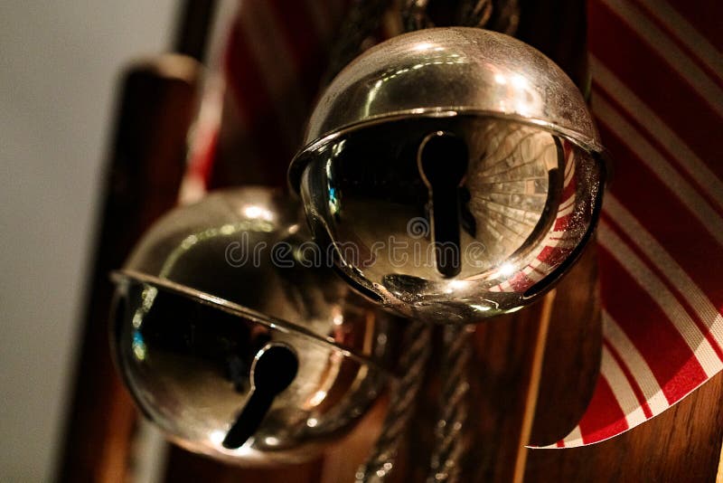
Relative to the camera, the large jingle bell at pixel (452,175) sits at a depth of 21.1 centimetres.
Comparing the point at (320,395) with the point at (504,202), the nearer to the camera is the point at (504,202).
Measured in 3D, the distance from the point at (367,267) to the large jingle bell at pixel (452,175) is 2.6 centimetres.
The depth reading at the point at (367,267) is 22.0 centimetres.
